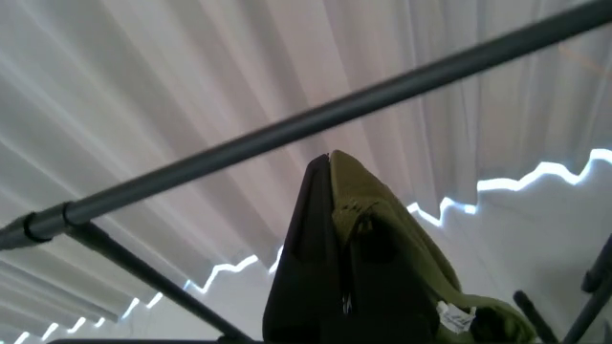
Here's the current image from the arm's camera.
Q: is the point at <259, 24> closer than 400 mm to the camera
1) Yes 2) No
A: 2)
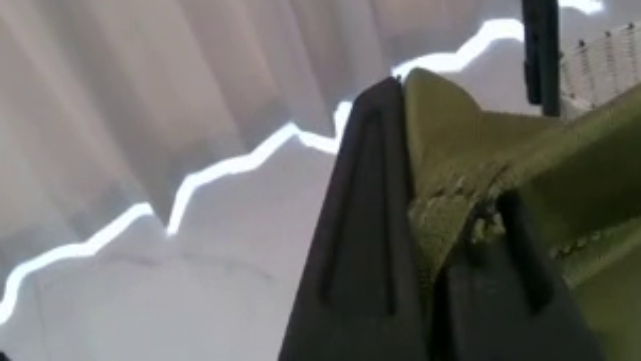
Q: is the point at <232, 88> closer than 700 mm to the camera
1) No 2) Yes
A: 1)
